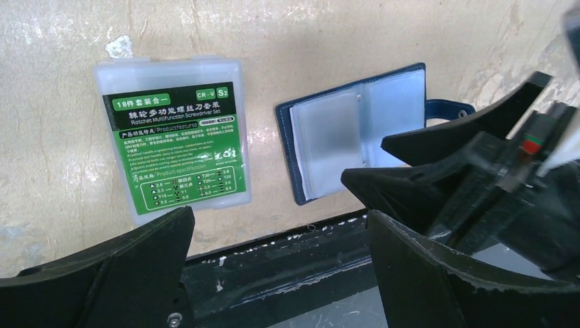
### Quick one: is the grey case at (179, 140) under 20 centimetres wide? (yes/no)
Yes.

